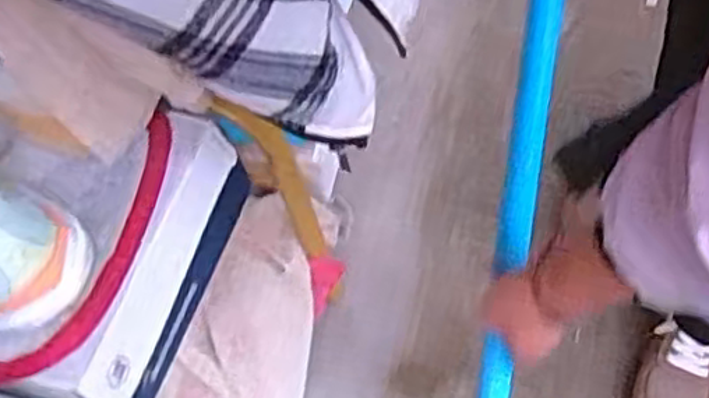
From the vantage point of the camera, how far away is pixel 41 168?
686mm

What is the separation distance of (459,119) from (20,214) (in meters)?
0.60

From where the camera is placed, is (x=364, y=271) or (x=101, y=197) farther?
(x=364, y=271)

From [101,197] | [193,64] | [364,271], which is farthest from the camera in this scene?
[364,271]

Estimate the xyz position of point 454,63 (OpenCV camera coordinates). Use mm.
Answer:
(135, -180, 1108)

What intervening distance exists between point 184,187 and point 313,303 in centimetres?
26.1

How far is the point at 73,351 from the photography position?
62.0 cm

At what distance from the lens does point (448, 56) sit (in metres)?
1.11

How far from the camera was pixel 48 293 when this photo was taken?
22.86 inches

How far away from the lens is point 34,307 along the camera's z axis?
0.59m

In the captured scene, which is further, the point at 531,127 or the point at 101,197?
the point at 101,197

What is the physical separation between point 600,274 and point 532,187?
0.12 meters

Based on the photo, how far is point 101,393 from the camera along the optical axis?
63.2 centimetres

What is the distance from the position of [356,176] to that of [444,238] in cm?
13.0

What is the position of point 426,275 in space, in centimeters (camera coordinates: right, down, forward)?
(8.7, 8.8, 97.7)

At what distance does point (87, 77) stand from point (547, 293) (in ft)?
1.13

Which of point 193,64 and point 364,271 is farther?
point 364,271

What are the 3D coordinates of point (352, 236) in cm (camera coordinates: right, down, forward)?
(0.4, 4.2, 99.7)

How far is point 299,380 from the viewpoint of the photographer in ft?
2.90

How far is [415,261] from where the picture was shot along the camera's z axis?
3.232ft

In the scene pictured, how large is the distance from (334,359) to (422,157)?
0.867 ft

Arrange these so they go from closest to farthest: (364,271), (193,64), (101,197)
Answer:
1. (193,64)
2. (101,197)
3. (364,271)

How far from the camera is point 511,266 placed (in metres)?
0.57
